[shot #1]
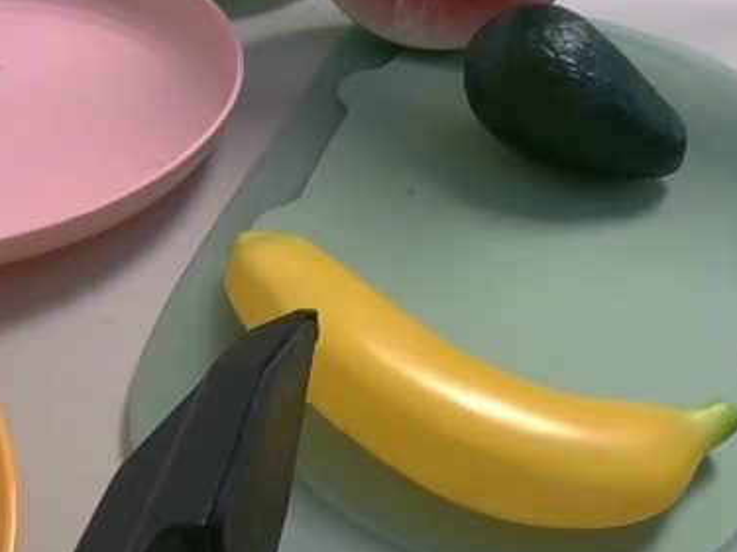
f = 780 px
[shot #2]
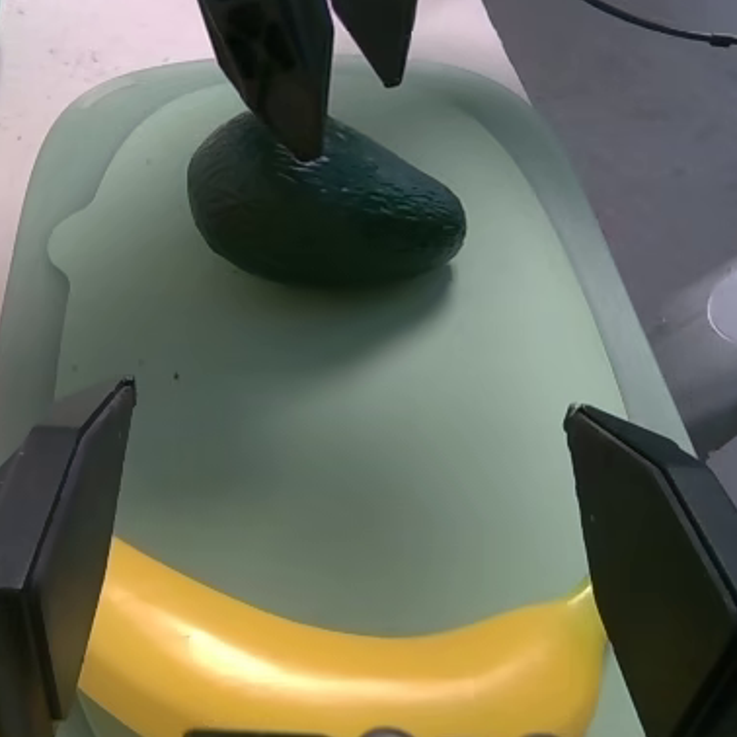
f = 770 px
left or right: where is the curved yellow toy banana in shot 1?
right
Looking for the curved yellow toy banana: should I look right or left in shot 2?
left
